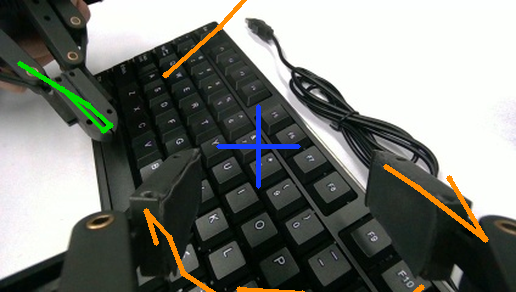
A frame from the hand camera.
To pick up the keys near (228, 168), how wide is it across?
1.5 centimeters
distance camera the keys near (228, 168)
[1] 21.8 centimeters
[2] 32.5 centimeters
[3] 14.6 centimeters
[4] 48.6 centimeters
[3] 14.6 centimeters
